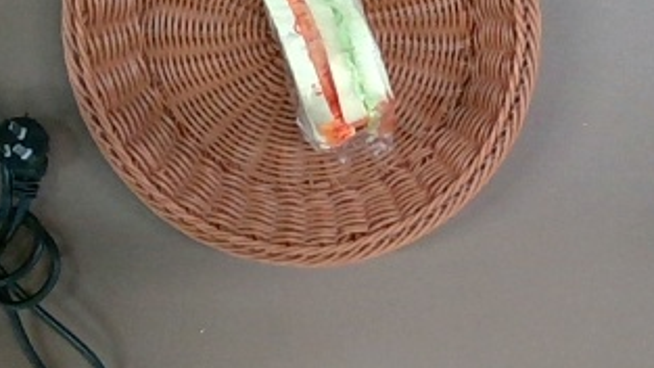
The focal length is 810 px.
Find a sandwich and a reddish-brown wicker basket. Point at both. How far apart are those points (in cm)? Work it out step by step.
Sandwich: at (335, 67), depth ≈ 44.3 cm
Reddish-brown wicker basket: at (178, 78), depth ≈ 54.4 cm
Gap in the image plane ≈ 11.2 cm
Depth gap = 54.4 - 44.3 = 10.1 cm
Distance = √(gap in the image plane² + depth gap²) = √(11.2² + 10.1²) = 15.1 cm
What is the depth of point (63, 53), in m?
0.551
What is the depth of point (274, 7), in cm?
46.9
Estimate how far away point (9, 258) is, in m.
0.591
